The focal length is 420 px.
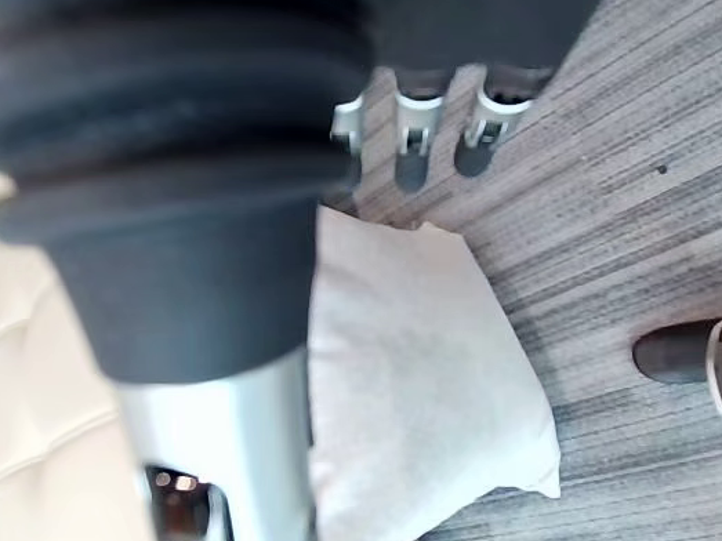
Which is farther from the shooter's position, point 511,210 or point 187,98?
point 511,210

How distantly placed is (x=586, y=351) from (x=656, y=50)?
14.51 inches

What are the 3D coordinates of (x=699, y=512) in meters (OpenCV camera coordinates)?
(0.361, 0.259, 0.443)

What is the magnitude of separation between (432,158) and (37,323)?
601 millimetres

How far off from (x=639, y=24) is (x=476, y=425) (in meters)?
0.518

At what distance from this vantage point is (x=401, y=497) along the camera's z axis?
0.331m

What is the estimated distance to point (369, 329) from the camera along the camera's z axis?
1.275 feet

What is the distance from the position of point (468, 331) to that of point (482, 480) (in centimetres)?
15.7

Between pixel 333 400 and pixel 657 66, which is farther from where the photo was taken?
pixel 657 66

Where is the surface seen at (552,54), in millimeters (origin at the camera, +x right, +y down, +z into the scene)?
(38, -43, 85)

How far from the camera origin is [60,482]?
1.467ft

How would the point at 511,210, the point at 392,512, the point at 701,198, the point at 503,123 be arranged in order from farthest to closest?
the point at 511,210 > the point at 701,198 > the point at 392,512 > the point at 503,123

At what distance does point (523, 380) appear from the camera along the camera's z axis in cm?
50.3

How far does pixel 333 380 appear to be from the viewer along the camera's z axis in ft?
1.122

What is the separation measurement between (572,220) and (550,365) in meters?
0.186

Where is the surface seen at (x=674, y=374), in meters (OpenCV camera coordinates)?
(0.336, 0.112, 0.452)

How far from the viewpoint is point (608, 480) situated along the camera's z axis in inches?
19.15

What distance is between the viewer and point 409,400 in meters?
0.377

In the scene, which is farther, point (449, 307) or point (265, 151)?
point (449, 307)

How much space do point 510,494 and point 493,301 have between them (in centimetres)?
25.2

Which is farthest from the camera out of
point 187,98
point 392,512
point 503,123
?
point 392,512

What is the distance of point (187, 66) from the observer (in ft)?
0.135

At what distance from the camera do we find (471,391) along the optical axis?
1.435 feet
